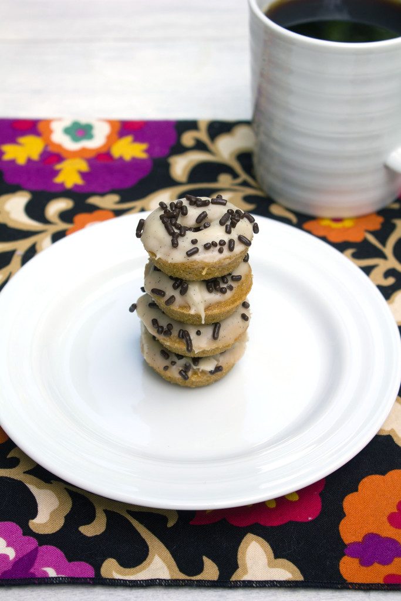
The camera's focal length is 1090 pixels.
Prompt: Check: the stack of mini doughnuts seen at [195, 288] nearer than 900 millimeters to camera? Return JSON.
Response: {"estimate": true}

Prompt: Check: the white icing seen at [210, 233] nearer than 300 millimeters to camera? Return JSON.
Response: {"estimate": false}

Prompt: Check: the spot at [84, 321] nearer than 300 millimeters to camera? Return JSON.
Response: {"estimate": false}

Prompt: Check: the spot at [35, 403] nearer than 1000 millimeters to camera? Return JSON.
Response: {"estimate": true}

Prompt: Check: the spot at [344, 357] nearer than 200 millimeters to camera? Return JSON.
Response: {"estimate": false}

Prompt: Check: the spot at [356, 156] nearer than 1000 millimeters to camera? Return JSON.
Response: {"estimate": true}

